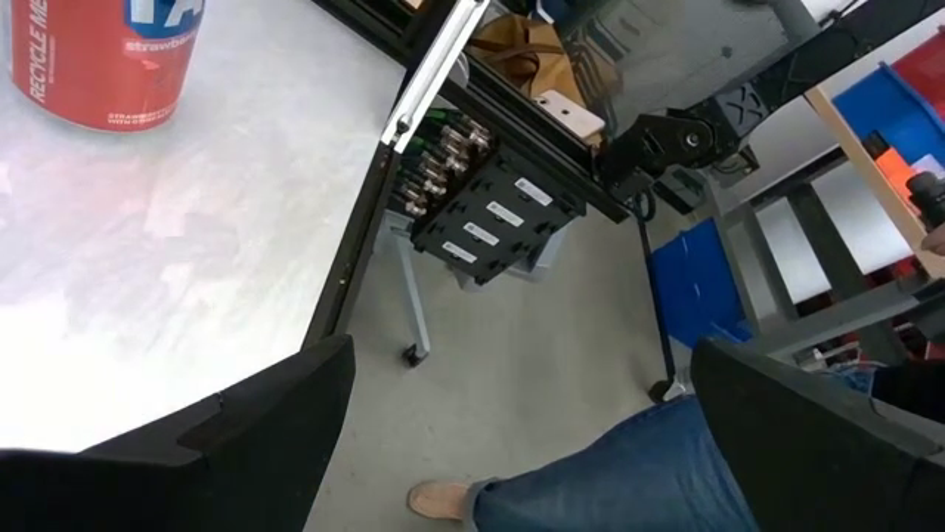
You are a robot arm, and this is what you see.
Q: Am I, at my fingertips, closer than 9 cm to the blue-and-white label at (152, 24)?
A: No
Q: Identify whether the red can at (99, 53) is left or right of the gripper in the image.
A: Left
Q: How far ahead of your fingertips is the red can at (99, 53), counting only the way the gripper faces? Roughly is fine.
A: 12 cm
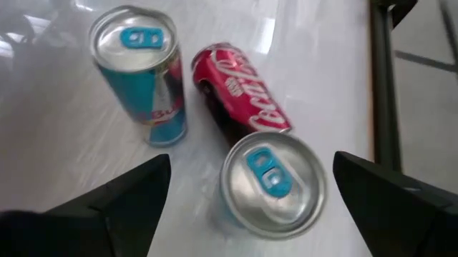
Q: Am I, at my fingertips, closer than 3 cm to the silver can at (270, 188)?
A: Yes
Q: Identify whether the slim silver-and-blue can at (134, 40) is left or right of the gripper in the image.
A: Left
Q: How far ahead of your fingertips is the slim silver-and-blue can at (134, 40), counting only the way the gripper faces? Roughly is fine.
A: 5 cm
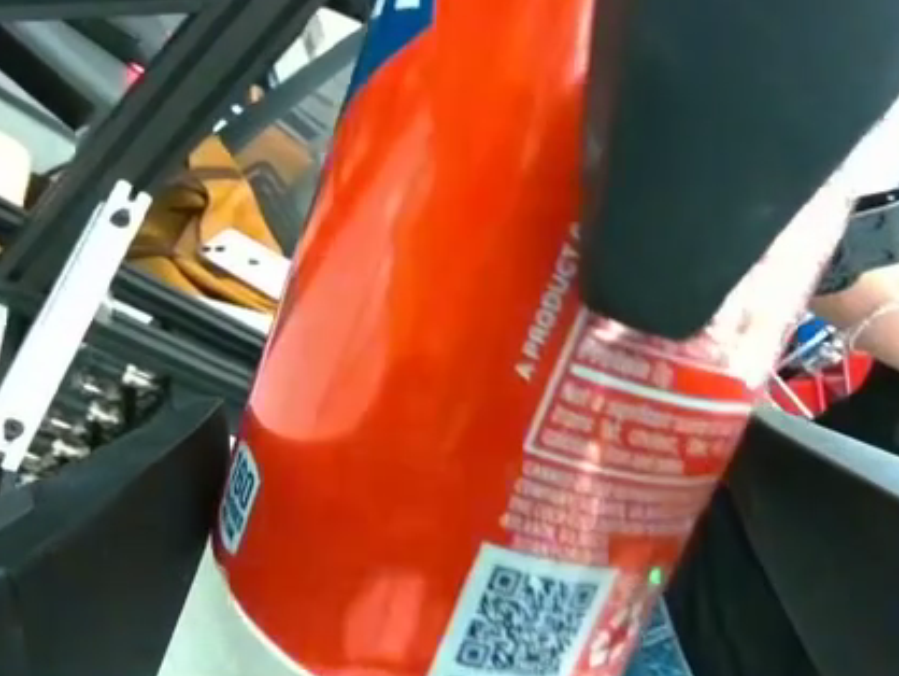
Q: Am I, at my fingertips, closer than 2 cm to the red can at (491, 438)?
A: No
